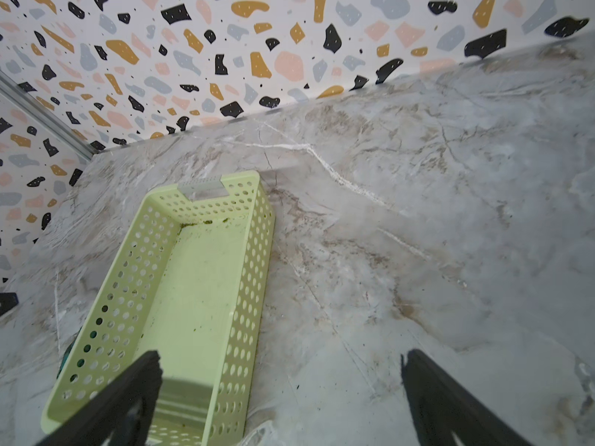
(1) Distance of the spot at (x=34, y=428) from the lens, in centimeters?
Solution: Around 35 cm
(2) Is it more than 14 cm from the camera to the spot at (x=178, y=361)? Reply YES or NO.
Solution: YES
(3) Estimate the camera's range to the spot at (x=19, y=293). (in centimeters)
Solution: Around 53 cm
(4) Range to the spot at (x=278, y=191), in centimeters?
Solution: Around 43 cm
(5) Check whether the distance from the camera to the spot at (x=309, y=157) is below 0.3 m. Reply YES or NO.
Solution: NO
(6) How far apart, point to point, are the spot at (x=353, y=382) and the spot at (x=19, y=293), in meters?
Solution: Around 0.73 m
